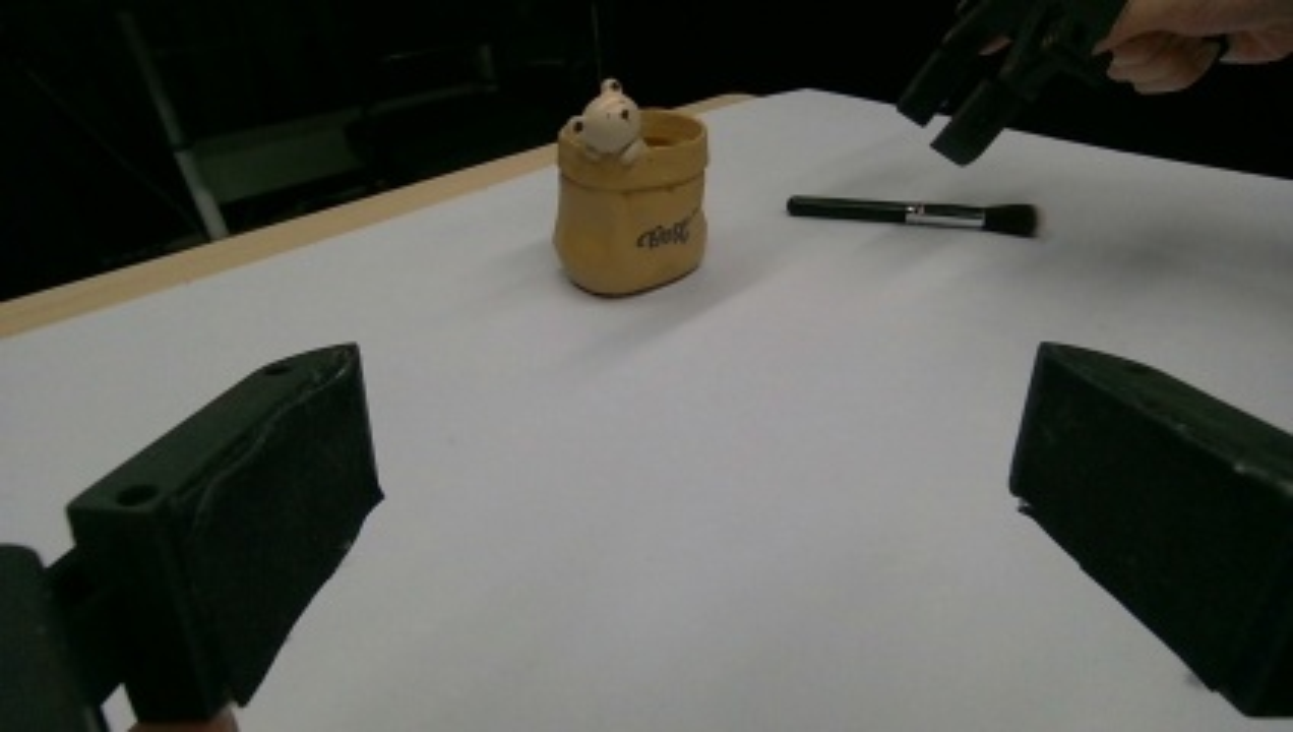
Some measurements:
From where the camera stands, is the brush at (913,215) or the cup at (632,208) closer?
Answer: the cup
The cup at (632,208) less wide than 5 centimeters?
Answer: Nope
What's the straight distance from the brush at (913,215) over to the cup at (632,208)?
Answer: I'd say 7.8 inches.
